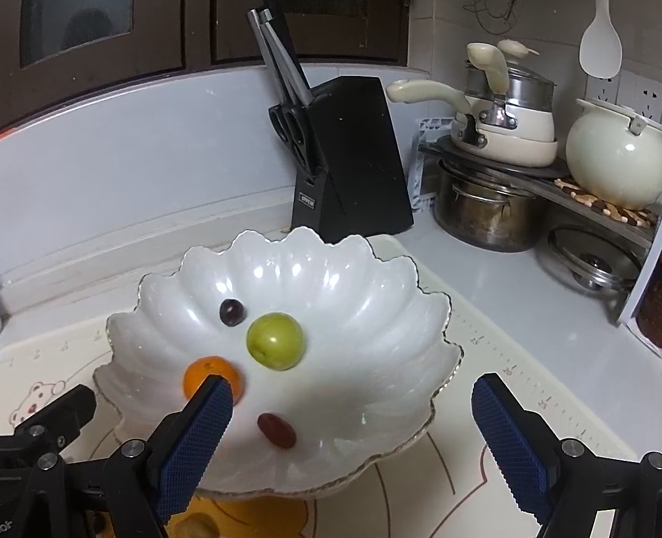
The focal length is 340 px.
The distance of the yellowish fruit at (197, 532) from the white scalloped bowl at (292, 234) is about 30.1 centimetres.
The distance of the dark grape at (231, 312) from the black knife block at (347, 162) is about 22.3 centimetres.
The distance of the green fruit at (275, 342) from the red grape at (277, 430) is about 7.2 centimetres.
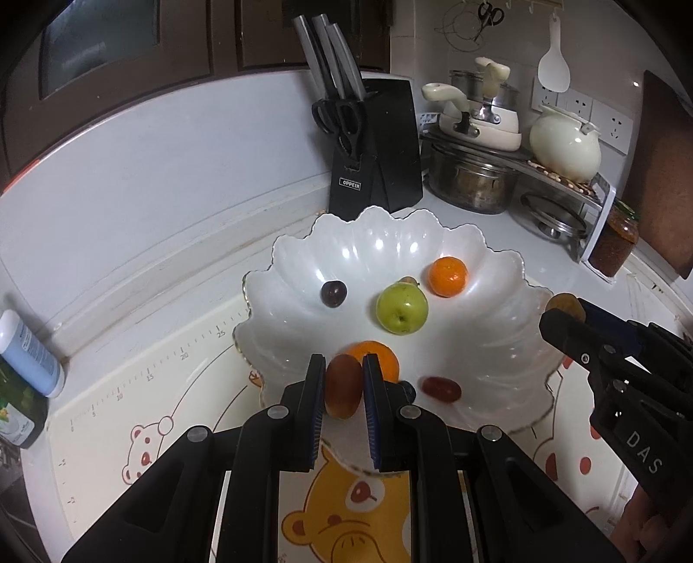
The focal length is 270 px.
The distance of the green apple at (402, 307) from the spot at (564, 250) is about 43.0 centimetres.
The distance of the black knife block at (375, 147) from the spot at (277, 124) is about 14.6 centimetres.
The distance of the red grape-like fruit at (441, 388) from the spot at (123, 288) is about 38.8 centimetres.
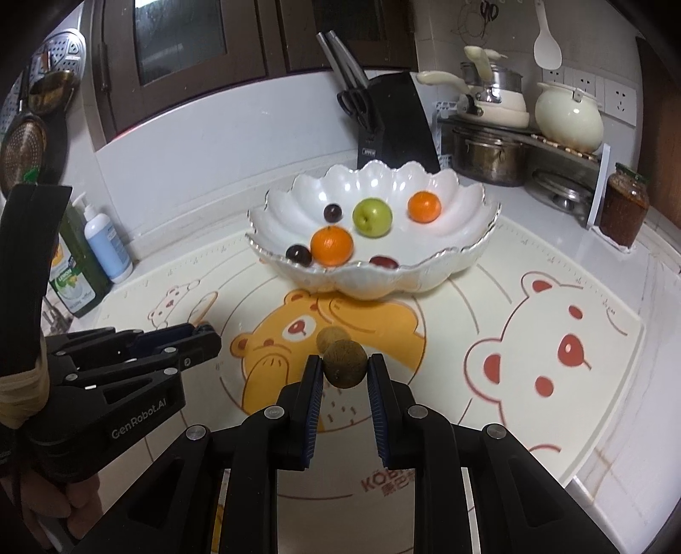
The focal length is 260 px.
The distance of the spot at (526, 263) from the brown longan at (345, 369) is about 28.6 centimetres.
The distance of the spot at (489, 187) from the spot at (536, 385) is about 45.1 centimetres.
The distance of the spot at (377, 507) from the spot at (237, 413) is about 12.5 centimetres.
